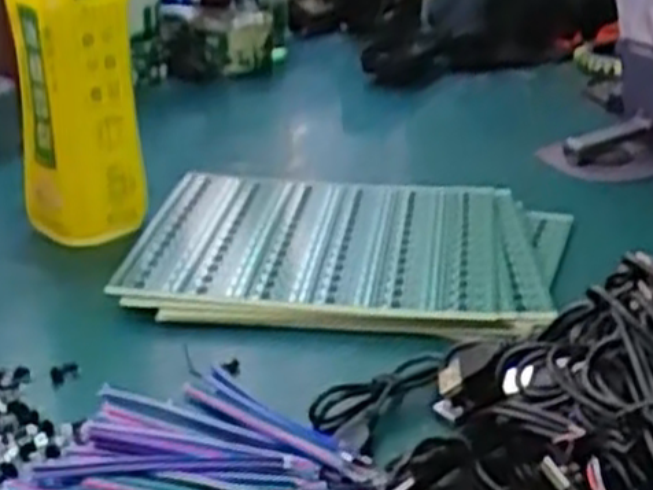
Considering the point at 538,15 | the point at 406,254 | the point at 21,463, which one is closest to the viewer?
the point at 21,463

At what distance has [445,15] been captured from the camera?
0.994 meters

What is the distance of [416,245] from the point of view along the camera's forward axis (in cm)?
56.7

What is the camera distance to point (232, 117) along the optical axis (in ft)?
2.820

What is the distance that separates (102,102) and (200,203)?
0.083m

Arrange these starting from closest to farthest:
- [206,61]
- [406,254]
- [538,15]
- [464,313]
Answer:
[464,313]
[406,254]
[206,61]
[538,15]

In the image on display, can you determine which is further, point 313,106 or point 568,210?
point 313,106

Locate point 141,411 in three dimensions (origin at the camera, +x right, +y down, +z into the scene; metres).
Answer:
(-0.078, 0.070, 0.433)

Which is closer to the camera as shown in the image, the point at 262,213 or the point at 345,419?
the point at 345,419

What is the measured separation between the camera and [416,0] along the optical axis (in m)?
1.131

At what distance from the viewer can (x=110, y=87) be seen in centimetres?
57.2

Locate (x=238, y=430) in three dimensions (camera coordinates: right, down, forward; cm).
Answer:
(-3.5, 7.4, 41.3)

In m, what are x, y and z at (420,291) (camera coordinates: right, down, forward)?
(0.047, 0.023, 0.516)

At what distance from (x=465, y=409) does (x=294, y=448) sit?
7.9 cm

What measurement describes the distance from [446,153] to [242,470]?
0.636m

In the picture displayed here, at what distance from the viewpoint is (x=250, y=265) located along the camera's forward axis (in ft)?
1.779

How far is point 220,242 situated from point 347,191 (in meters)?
0.099

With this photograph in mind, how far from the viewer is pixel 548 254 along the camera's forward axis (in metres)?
0.582

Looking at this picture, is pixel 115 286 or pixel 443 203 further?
pixel 443 203

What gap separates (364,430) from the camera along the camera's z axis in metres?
0.419

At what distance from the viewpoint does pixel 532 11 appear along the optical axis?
1.017 meters

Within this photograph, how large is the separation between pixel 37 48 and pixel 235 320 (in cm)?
18.3

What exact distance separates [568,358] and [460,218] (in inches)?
9.39
